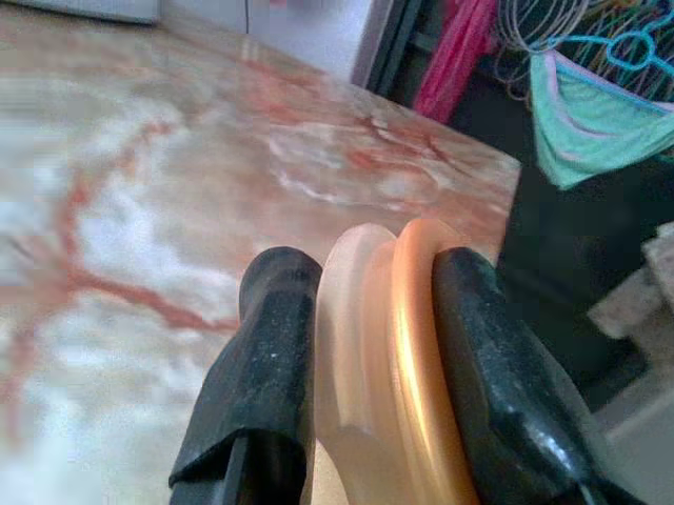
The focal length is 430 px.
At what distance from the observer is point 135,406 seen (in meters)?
0.193

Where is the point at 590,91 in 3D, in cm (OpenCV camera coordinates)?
(40.3, -26.0, 68.7)

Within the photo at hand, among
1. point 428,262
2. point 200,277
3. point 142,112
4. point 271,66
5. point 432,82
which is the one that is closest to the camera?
point 428,262

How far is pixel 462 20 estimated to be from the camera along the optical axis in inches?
26.64

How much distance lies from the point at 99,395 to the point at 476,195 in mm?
411

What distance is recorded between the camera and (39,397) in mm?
184

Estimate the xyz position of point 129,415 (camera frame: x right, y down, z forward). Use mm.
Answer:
(-95, 73, 189)

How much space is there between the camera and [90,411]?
186mm

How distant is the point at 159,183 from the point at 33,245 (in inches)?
3.92

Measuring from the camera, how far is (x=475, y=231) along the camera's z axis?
41.3cm

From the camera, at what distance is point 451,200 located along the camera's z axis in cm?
45.0

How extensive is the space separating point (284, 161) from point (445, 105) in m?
0.434

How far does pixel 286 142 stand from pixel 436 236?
360 mm

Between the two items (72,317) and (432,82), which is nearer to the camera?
(72,317)

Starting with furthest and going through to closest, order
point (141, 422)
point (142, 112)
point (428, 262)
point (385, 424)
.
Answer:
point (142, 112) → point (141, 422) → point (428, 262) → point (385, 424)

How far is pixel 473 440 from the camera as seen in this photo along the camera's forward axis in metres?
0.060

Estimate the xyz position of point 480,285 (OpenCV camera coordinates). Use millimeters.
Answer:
(25, 6, 77)

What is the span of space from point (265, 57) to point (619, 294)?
2.497ft

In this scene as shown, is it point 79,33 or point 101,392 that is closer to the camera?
point 101,392

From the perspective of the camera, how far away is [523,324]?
0.225ft

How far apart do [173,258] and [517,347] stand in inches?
9.60

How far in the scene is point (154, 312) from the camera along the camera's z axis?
0.233 meters

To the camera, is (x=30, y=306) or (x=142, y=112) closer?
(x=30, y=306)
